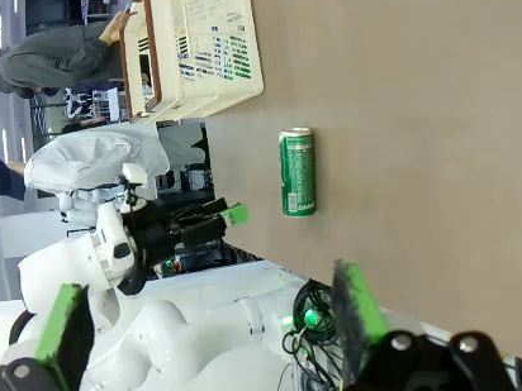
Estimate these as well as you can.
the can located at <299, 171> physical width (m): 0.051
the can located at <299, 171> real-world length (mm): 132
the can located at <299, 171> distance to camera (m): 0.670
